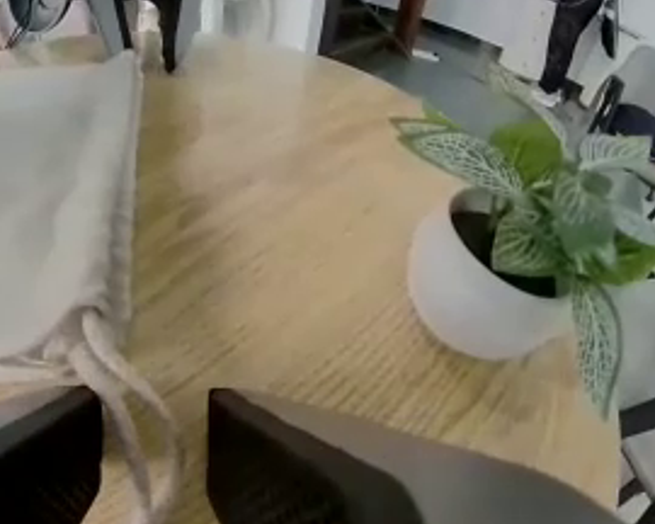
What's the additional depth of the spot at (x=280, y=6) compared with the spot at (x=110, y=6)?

128.0 cm

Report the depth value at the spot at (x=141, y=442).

10.1 cm

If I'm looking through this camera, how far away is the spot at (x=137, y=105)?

20.1 cm

